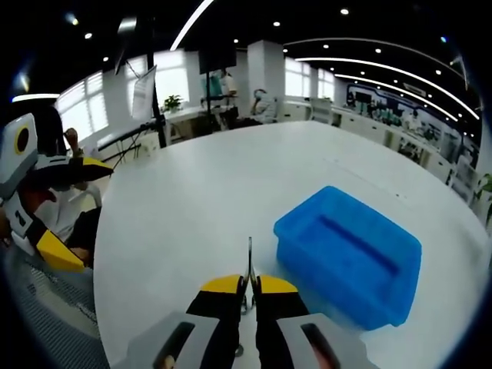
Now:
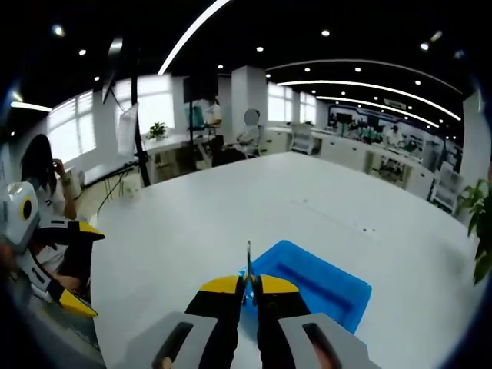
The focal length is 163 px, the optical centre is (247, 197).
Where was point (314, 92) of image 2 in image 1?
[332, 70]
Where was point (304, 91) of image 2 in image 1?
[323, 68]
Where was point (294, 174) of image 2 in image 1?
[319, 138]
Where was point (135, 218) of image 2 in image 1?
[151, 175]
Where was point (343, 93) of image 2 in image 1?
[362, 73]
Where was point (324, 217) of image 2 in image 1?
[356, 178]
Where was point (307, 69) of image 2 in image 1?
[325, 46]
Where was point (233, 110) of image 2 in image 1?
[250, 83]
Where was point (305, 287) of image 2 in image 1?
[349, 243]
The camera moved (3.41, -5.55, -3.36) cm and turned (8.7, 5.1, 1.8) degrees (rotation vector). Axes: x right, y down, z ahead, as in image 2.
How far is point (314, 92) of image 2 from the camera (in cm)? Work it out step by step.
Same point in image 1: (332, 70)
Lens distortion: too large to triangulate
Estimated depth ~ 495.0 cm
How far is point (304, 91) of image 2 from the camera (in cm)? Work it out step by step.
Same point in image 1: (323, 68)
Lens distortion: too large to triangulate
Estimated depth ~ 502.6 cm
